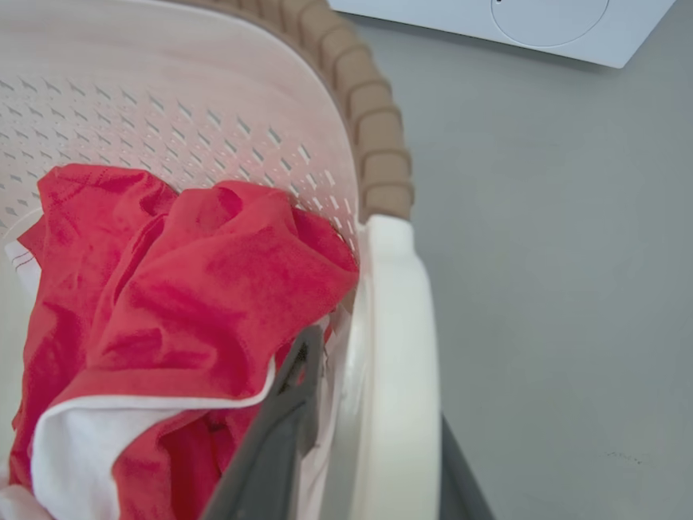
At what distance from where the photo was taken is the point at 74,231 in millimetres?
191

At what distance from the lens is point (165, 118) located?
16.8 centimetres

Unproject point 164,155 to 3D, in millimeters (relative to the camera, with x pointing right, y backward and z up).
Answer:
(-86, -185, 49)

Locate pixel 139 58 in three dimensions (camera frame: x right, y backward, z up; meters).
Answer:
(-0.078, -0.146, 0.076)

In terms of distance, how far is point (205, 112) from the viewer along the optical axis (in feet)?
0.518

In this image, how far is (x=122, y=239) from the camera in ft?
0.592

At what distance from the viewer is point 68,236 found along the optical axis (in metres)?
0.191

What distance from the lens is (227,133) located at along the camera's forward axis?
0.161m

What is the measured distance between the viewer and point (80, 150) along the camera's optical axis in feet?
0.638

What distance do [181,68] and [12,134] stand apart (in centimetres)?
11.7

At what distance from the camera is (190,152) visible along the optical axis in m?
0.178

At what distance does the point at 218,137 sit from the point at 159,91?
0.029 meters

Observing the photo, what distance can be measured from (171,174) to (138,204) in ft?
0.072

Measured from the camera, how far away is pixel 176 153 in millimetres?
181

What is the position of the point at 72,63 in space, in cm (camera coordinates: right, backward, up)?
(-11.0, -15.4, 7.9)
